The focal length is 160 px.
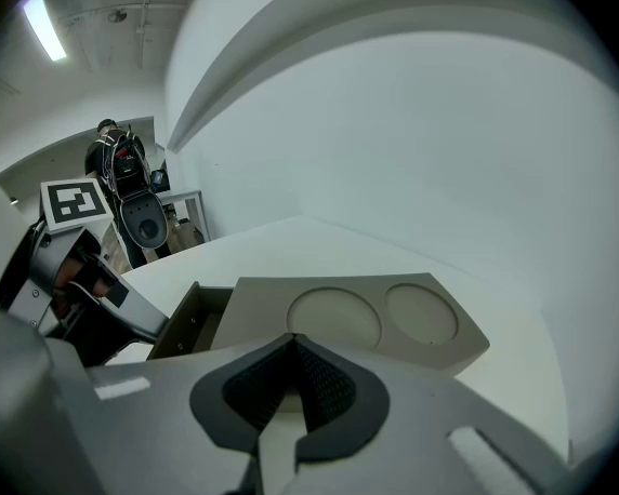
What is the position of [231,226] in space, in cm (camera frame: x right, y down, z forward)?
(-61.2, -17.0, 119.1)

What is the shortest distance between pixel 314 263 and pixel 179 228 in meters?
3.47

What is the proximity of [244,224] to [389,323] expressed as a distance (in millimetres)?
1041

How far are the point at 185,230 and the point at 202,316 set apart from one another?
321.0 cm

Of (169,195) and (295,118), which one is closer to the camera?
(295,118)

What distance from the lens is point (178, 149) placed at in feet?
6.63

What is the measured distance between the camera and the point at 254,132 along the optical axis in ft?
2.15

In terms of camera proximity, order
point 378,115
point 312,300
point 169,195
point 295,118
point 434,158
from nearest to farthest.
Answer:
point 312,300
point 434,158
point 378,115
point 295,118
point 169,195

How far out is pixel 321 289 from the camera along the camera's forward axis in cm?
14.5

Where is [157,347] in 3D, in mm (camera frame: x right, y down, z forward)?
(-124, 82, 88)

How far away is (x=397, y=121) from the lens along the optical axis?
30.9cm

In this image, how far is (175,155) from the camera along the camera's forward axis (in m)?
2.27

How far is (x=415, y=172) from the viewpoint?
1.079 ft

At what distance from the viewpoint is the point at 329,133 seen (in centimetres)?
43.6

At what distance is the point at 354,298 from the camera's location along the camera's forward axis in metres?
0.14

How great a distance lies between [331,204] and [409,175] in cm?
24.4

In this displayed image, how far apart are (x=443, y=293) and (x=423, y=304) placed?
0.096 ft

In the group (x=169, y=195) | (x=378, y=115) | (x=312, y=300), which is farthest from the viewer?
(x=169, y=195)

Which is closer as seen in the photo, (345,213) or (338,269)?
(338,269)

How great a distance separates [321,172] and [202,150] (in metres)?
1.39

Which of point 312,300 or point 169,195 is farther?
point 169,195

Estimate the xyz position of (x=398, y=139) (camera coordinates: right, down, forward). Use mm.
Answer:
(213, -254, 326)

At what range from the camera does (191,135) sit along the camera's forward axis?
137.4 centimetres
